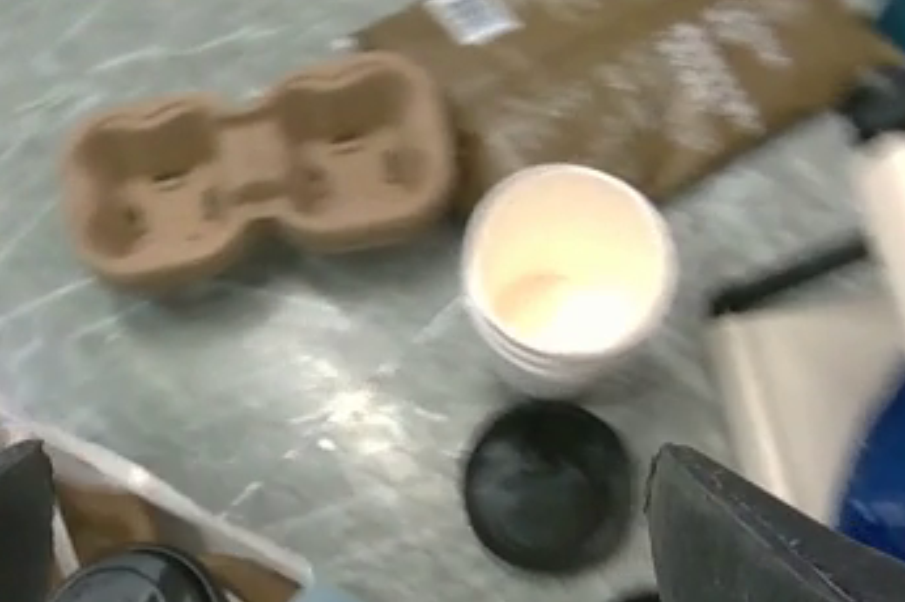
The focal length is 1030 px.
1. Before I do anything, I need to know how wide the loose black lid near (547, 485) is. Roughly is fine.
~4 inches
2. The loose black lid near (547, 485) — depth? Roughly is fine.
~22 inches
